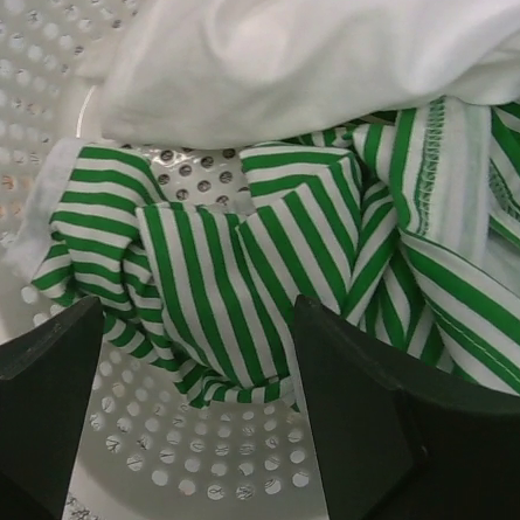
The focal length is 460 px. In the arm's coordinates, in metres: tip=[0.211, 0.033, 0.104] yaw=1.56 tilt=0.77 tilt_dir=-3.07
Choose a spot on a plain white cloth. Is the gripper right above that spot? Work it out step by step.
Plain white cloth: pixel (245, 54)
Going straight down, the gripper lands at: (203, 292)
Gap right in the picture ≈ 0.015 m
Gap up in the picture ≈ 0.086 m
Picture right, in the arm's axes = (cos(yaw), sin(yaw)) = (cos(1.56), sin(1.56)) = (0.011, 1.000)
Picture up, in the arm's axes = (-sin(yaw), cos(yaw)) = (-1.000, 0.011)
Move = gap right · picture right + gap up · picture up = 0.015 · (0.011, 1.000) + 0.086 · (-1.000, 0.011) = (-0.086, 0.016) m
Target = tip + move = (0.211, 0.033) + (-0.086, 0.016) = (0.125, 0.049) m
Length of the move = √((-0.086)² + 0.016²) = 0.087 m
Lined up (within 0.02 m)? 0.087 ≥ 0.02, so no
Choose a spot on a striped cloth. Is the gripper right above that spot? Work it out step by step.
Striped cloth: pixel (423, 220)
Going straight down, the gripper lands at: (203, 292)
Gap right in the picture ≈ 0.077 m
Gap up in the picture ≈ 0.029 m
Picture right, in the arm's axes = (cos(yaw), sin(yaw)) = (cos(1.56), sin(1.56)) = (0.011, 1.000)
Picture up, in the arm's axes = (-sin(yaw), cos(yaw)) = (-1.000, 0.011)
Move = gap right · picture right + gap up · picture up = 0.077 · (0.011, 1.000) + 0.029 · (-1.000, 0.011) = (-0.028, 0.077) m
Target = tip + move = (0.211, 0.033) + (-0.028, 0.077) = (0.183, 0.110) m
Length of the move = √((-0.028)² + 0.077²) = 0.082 m
Lined up (within 0.02 m)? 0.082 ≥ 0.02, so no
